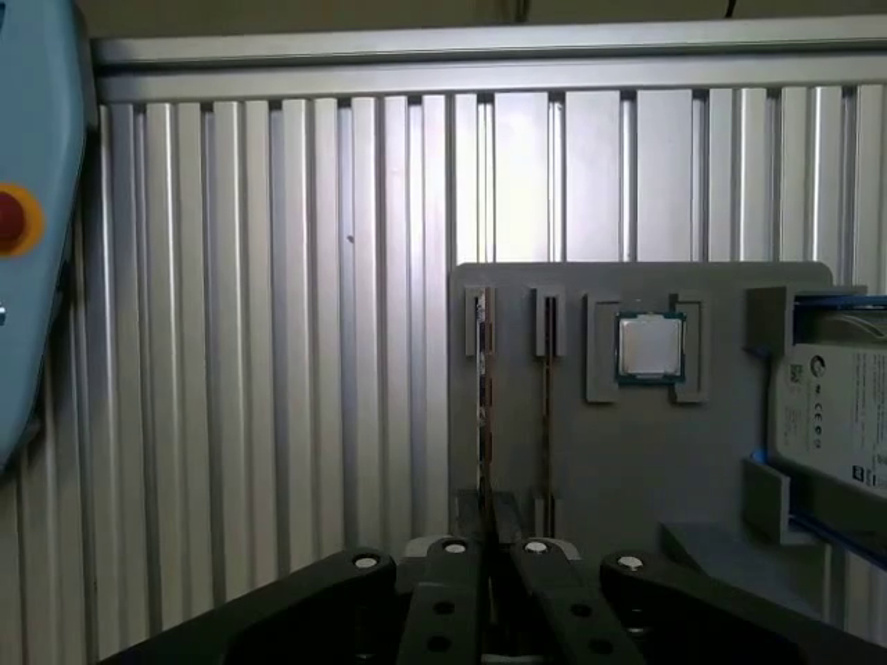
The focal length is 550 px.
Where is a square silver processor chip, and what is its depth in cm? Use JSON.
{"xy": [652, 338], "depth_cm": 28.4}
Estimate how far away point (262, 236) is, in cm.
30.9
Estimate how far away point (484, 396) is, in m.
0.30
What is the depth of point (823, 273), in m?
0.29
